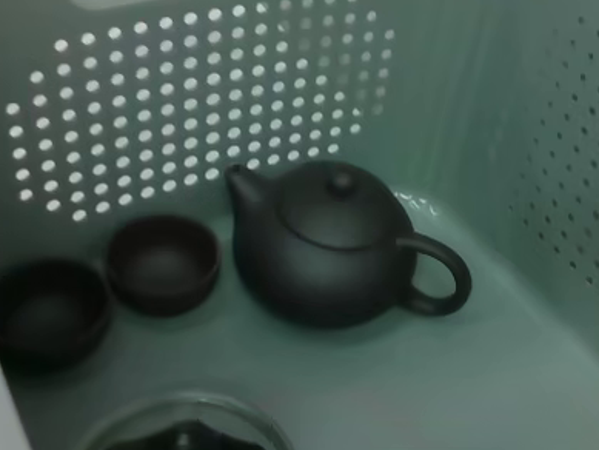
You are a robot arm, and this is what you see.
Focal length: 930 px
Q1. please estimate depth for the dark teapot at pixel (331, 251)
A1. About 38.0 centimeters.

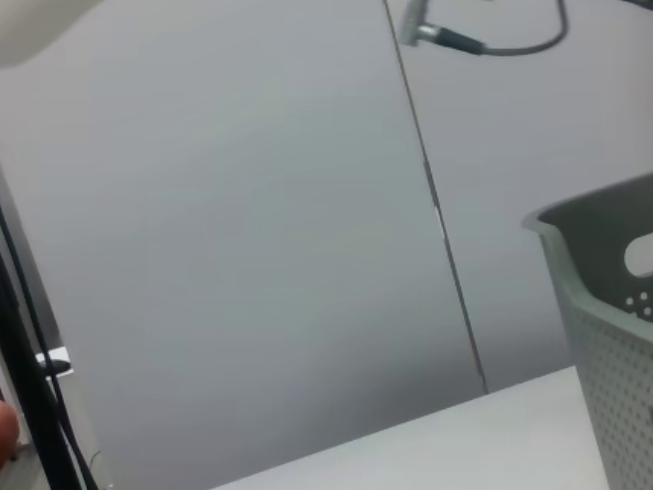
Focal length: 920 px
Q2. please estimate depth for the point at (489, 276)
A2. About 90.8 centimeters.

